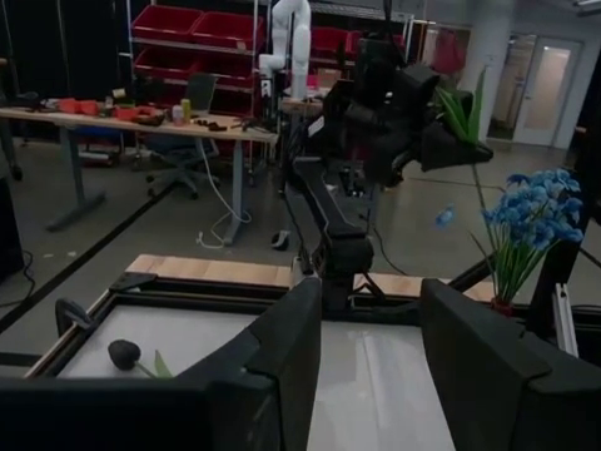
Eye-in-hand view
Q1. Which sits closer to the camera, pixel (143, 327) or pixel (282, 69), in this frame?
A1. Pixel (143, 327)

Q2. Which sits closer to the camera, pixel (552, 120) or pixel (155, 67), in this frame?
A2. Pixel (155, 67)

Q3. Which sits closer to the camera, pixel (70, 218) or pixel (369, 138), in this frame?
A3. Pixel (369, 138)

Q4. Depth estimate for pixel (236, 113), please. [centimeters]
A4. ~379 centimeters

